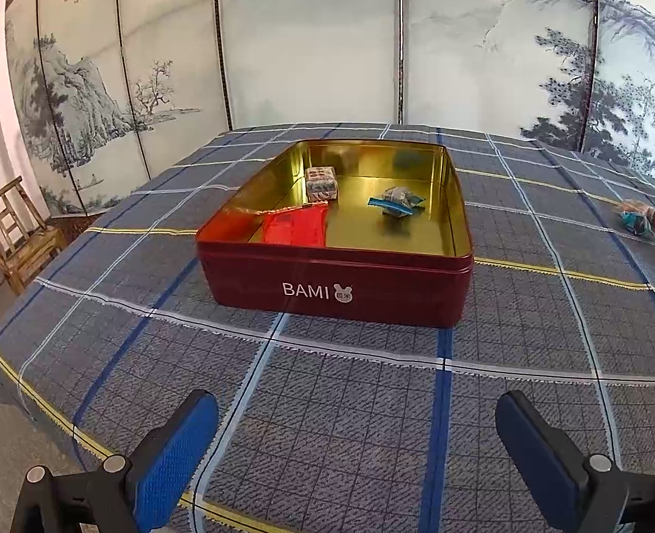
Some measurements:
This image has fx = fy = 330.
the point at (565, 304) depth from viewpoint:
20 cm.
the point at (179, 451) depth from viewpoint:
7 cm.
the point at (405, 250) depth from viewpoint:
27 cm.
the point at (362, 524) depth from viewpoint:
10 cm.
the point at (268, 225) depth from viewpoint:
28 cm.
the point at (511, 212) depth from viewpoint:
31 cm.
